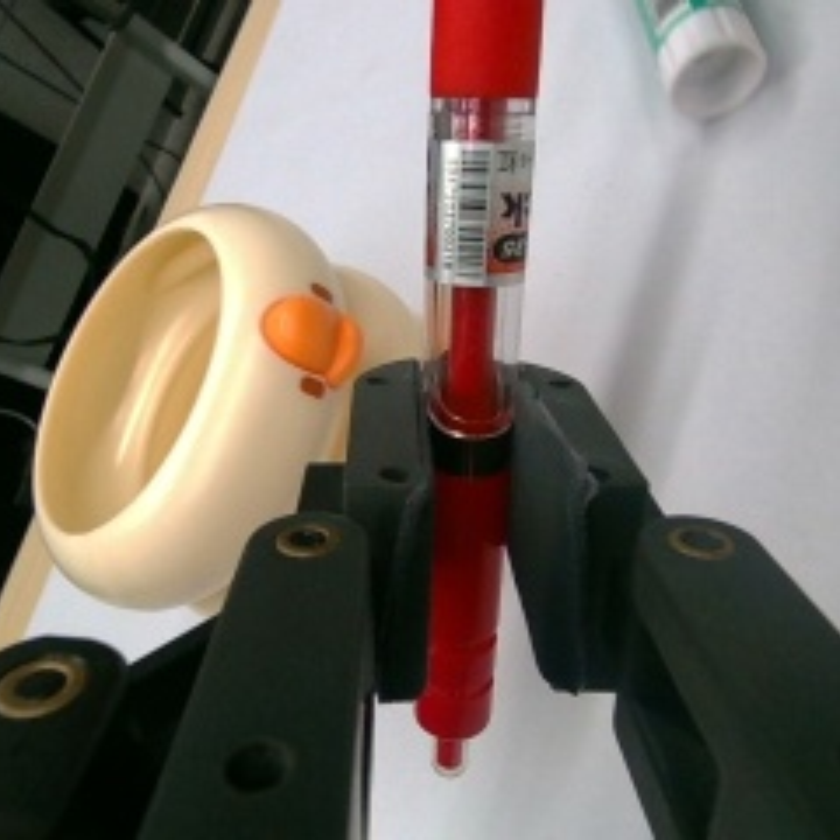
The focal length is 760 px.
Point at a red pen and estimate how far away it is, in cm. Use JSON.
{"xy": [470, 481], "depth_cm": 10.0}
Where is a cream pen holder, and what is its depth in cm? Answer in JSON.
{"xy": [229, 334], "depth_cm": 15.4}
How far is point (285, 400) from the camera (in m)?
0.153
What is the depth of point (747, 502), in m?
0.172
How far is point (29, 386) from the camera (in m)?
1.630
